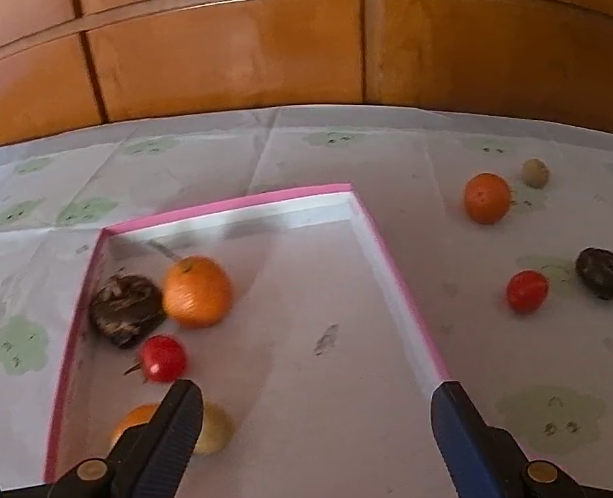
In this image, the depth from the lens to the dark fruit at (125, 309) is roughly 222 mm.
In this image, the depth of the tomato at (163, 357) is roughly 197 mm.
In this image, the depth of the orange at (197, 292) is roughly 221 mm.
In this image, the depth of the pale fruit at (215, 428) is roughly 169 mm.
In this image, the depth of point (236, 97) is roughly 514 mm.
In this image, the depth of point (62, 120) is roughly 541 mm.
